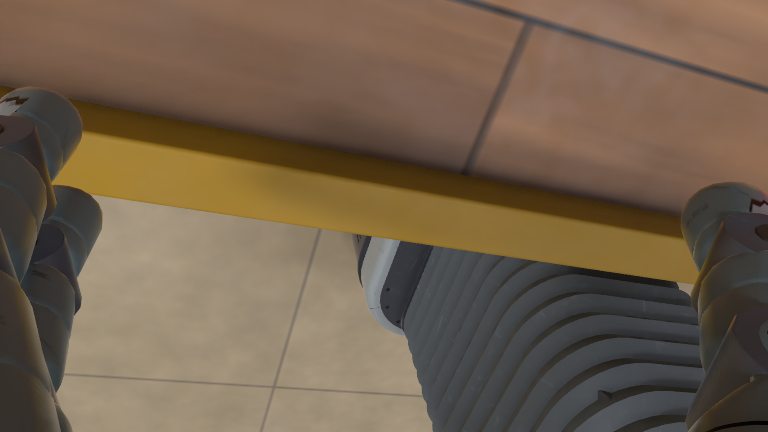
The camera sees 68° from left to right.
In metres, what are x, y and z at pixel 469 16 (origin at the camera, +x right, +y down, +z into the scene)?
(0.032, -0.076, 0.216)

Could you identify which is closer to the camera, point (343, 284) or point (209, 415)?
point (343, 284)

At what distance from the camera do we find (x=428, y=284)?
3.414ft

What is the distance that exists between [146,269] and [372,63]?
1191 mm

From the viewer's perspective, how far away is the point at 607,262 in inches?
10.49

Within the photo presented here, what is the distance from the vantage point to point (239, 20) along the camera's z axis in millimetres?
202

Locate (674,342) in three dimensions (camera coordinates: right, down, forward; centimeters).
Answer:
(34.5, 15.0, 67.5)

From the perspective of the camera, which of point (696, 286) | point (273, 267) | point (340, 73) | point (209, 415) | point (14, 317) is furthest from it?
point (209, 415)

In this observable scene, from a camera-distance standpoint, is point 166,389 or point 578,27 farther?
point 166,389

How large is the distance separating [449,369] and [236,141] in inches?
29.57

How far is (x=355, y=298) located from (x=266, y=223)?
317 mm

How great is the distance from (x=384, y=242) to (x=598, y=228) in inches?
31.15

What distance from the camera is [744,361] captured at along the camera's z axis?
7.6cm

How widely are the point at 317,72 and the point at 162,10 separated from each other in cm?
5.8

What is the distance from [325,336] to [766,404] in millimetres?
1460

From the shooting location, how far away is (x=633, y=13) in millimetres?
226

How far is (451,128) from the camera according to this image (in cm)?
24.1

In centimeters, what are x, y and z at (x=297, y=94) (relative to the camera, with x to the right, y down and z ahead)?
(-3.4, -4.7, 22.1)

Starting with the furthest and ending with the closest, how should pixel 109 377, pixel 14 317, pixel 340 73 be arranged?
pixel 109 377 → pixel 340 73 → pixel 14 317

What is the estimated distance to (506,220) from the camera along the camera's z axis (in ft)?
0.793

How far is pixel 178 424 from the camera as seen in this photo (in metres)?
1.575

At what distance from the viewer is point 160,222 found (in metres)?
1.212

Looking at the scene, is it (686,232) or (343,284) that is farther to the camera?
(343,284)
